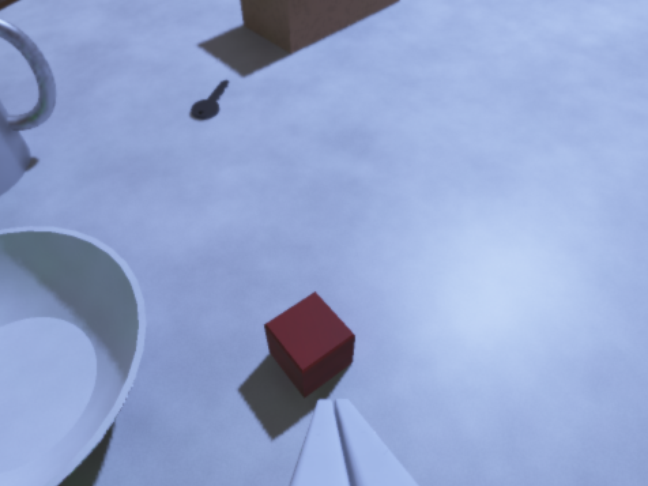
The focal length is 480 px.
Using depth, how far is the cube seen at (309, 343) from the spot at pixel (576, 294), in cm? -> around 14.2cm
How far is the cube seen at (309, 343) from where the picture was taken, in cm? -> around 20.0cm
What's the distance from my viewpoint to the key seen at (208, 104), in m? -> around 0.347m
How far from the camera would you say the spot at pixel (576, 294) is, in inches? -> around 9.8in
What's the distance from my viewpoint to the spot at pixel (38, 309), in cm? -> around 23.5cm
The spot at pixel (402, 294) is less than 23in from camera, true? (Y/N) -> Y
